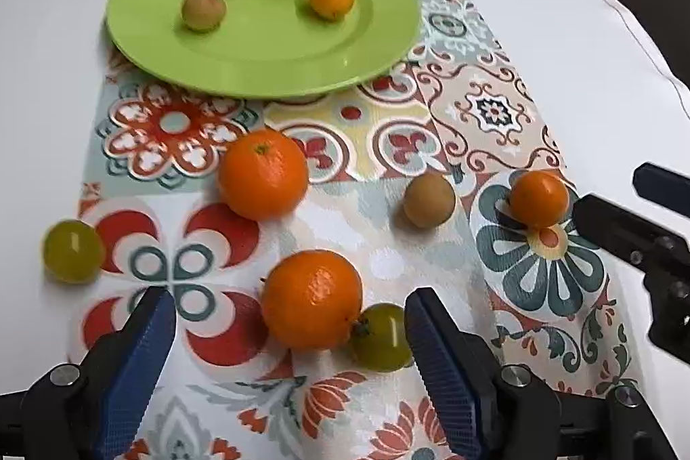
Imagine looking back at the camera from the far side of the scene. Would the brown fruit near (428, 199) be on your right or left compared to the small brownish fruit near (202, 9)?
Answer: Left.
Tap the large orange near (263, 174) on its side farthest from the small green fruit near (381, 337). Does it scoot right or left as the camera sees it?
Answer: Right.
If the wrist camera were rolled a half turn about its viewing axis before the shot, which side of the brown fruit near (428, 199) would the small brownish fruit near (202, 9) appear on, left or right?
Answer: Right.
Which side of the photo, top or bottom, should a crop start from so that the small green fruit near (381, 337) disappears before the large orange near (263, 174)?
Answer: Bottom.
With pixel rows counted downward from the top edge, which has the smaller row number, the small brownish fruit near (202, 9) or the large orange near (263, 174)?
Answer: The small brownish fruit.
